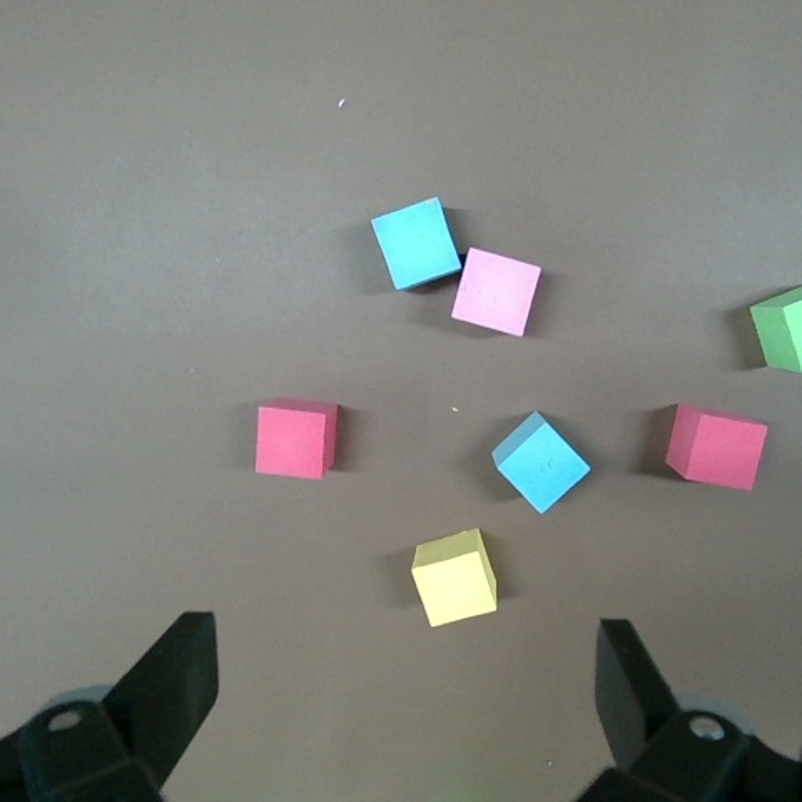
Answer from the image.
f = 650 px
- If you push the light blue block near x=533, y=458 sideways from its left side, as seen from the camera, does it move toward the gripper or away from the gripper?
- away from the gripper
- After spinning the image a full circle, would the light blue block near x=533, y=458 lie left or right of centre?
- right
